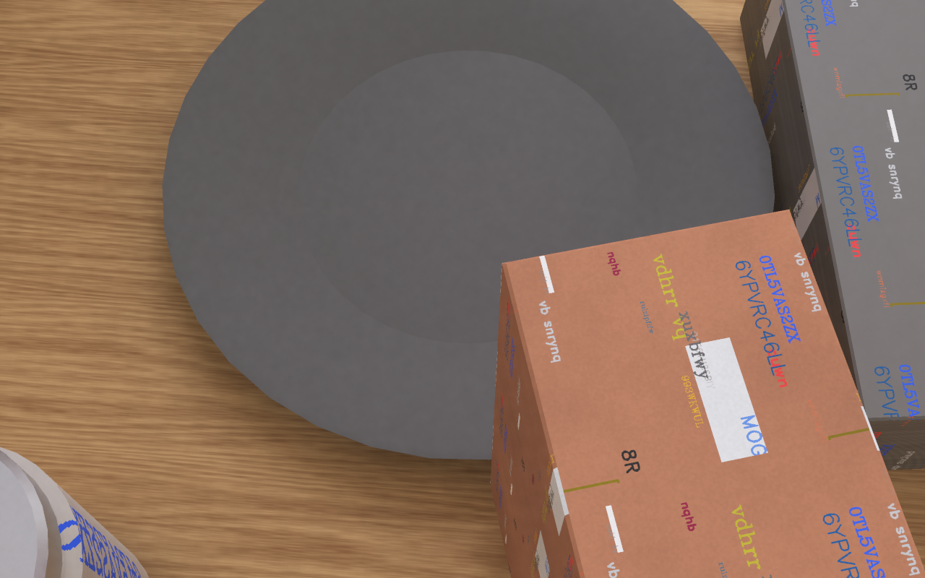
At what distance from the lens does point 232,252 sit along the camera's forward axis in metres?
0.433

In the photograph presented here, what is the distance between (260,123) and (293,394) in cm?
11.7

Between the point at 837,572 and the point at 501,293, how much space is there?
0.092 meters

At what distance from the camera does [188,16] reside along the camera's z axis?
1.628 ft

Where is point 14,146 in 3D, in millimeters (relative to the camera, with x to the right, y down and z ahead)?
(-177, -56, 469)

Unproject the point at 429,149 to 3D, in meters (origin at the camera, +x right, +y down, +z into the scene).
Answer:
(-0.013, -0.054, 0.462)

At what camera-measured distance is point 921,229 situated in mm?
389

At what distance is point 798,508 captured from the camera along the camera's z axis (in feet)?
0.763

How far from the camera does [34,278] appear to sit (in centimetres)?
44.3

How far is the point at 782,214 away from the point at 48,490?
19.8 cm

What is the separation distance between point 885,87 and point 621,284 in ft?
0.681

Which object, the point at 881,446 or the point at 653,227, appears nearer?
the point at 881,446

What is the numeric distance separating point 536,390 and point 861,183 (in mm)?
201

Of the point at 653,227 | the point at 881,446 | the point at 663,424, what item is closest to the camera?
the point at 663,424

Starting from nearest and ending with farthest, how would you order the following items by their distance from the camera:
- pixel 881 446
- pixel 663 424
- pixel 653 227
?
1. pixel 663 424
2. pixel 881 446
3. pixel 653 227

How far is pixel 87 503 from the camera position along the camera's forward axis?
406 millimetres

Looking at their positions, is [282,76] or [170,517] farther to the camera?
[282,76]

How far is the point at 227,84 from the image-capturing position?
46.1 cm

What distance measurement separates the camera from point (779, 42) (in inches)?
17.19

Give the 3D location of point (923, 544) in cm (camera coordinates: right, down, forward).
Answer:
(15.4, 8.6, 39.8)

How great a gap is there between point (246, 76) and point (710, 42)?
0.182 meters

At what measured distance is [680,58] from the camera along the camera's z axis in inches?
18.37

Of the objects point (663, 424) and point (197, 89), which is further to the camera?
point (197, 89)
